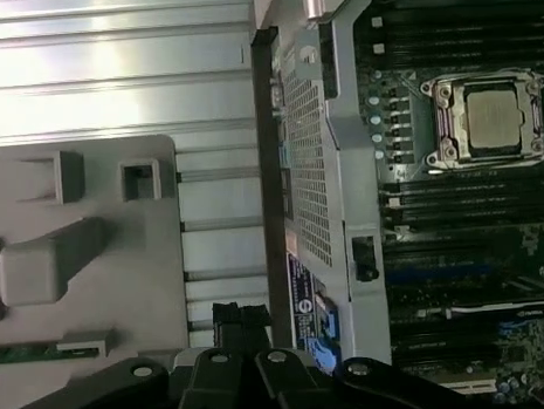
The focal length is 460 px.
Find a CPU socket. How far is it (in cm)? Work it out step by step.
Location: (489, 113)
Opposite edges: (435, 123), (541, 116)
Apparent size = √((541 − 435)² + (123 − 116)²) = 106 px
Actual size ≈ 8.4 cm
Depth = focal length × actual size ÷ apparent size = 460 × 8.4 ÷ 106 = 36.5 cm
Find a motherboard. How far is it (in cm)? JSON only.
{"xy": [474, 91], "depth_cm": 35.6}
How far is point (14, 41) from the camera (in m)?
0.373
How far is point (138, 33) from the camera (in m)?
0.375
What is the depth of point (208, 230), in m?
0.370
